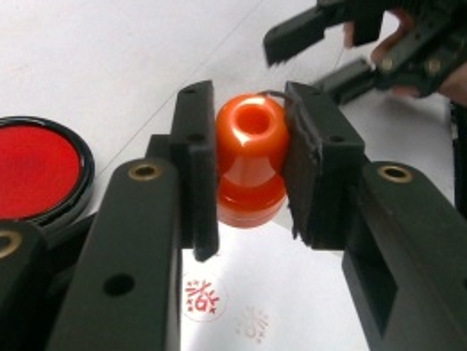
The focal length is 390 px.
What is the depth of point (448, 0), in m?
0.207
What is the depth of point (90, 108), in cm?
23.4
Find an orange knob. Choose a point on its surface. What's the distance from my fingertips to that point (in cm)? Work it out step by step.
Where the fingertips would meet: at (239, 135), depth ≈ 10.8 cm
Orange knob: at (251, 129), depth ≈ 10.3 cm
Ahead = object depth − fingertip depth = 10.3 − 10.8 = -0.5 cm
Right of the fingertips ≈ 0.3 cm
Down from the fingertips ≈ -0.1 cm
Straight-line distance = √(ahead² + right² + down²) = √((-0.5)² + 0.3² + (-0.1)²) = 0.6 cm
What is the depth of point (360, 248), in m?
0.079
